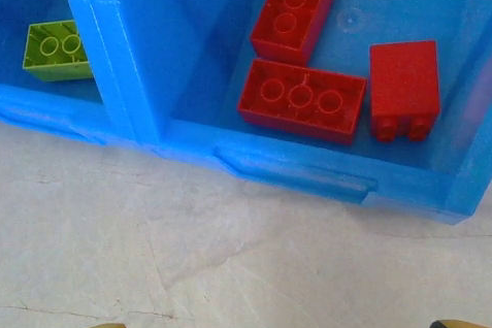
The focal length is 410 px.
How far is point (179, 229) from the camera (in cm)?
24.1
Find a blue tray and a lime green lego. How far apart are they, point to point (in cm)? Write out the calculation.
Blue tray: pixel (166, 14), depth ≈ 17.3 cm
Lime green lego: pixel (56, 57), depth ≈ 25.7 cm
Offset across the image ≈ 9.3 cm
Depth offset = 25.7 - 17.3 = 8.4 cm
Total distance = √(offset across the image² + depth offset²) = √(9.3² + 8.4²) = 12.5 cm
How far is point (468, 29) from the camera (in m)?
0.21
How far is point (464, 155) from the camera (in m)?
0.14
